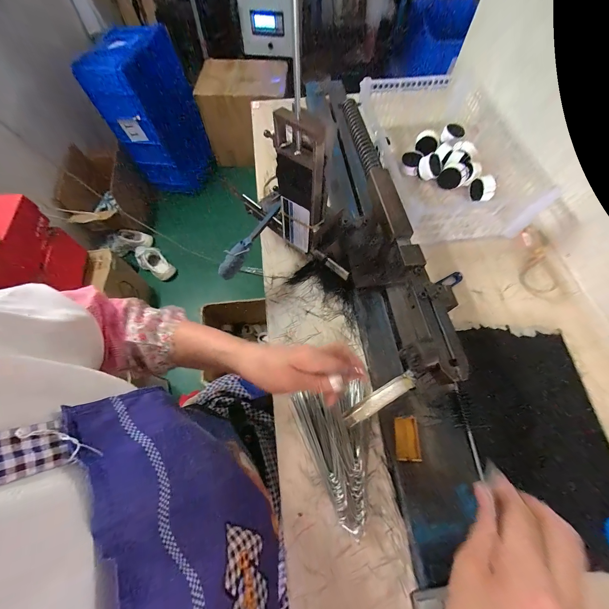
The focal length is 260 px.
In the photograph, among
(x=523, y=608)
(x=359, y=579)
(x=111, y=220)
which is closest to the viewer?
(x=523, y=608)

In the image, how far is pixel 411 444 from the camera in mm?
340

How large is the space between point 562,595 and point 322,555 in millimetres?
273

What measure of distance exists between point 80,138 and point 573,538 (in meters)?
1.618

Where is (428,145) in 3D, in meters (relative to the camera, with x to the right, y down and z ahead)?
(0.296, -0.381, 0.623)

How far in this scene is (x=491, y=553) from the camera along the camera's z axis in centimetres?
17.5

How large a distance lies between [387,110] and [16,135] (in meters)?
1.439

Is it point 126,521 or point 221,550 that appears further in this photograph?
point 221,550

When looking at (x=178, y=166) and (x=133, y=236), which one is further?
(x=133, y=236)

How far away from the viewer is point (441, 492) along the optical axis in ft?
1.073

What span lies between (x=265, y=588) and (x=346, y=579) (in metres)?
0.173

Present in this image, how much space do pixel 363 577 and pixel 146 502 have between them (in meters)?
0.317

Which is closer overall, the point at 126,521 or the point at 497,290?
the point at 126,521

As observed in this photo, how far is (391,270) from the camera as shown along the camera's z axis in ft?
1.381

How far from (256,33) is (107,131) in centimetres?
79.5

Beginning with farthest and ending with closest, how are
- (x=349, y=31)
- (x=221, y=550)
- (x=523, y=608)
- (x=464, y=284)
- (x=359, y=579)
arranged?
(x=349, y=31)
(x=464, y=284)
(x=359, y=579)
(x=221, y=550)
(x=523, y=608)

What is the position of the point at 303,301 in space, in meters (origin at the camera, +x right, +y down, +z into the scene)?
(-0.002, -0.005, 0.489)

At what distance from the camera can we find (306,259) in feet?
1.713

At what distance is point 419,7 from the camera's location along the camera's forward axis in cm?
142.0

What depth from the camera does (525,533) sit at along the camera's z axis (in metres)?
0.173

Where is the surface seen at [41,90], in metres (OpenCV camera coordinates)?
(-0.920, -0.748, 0.911)

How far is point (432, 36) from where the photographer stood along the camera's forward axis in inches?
64.50

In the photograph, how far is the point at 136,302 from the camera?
0.324 metres
